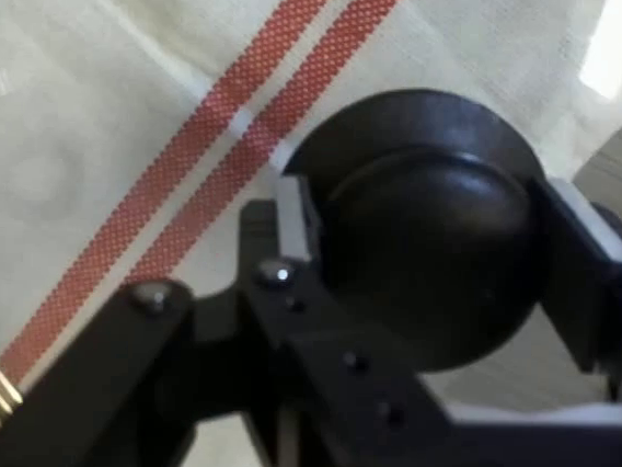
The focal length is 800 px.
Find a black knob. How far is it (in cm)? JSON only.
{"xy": [422, 260], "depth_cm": 14.9}
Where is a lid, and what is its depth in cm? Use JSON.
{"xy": [444, 41], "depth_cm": 21.4}
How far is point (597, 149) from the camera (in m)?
0.22
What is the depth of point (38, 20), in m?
0.21
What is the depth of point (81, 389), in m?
0.10
